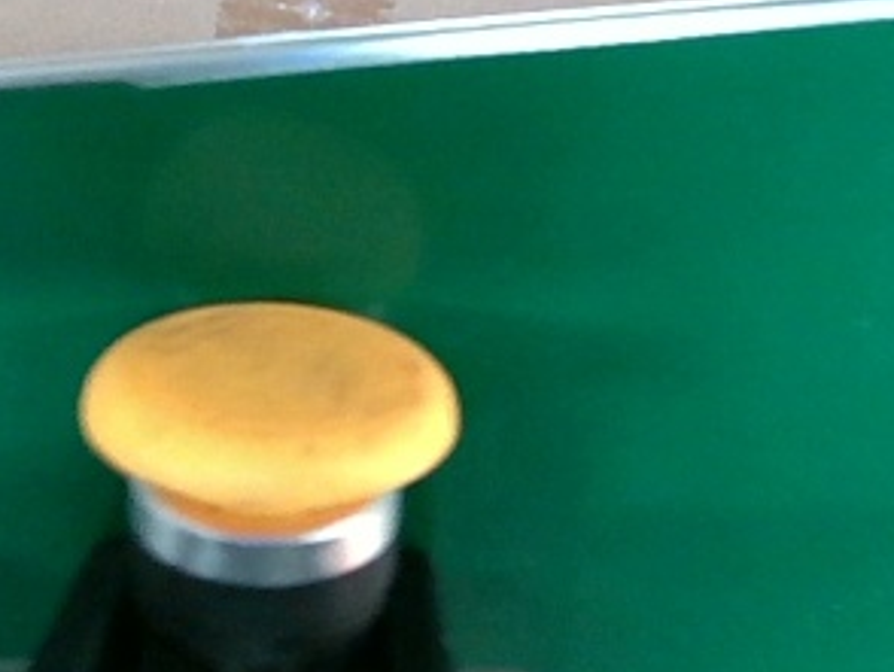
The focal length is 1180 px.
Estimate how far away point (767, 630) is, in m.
0.150
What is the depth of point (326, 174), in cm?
13.6
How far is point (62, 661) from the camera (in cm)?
12.7
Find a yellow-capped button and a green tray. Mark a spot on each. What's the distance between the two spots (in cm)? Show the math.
Yellow-capped button: at (269, 415), depth ~ 12.6 cm
Green tray: at (871, 342), depth ~ 14.0 cm
Gap in the image plane ~ 7.1 cm
Depth gap = 14.0 - 12.6 = 1.4 cm
Distance = sqrt(gap in the image plane**2 + depth gap**2) = sqrt(7.1**2 + 1.4**2) = 7.2 cm
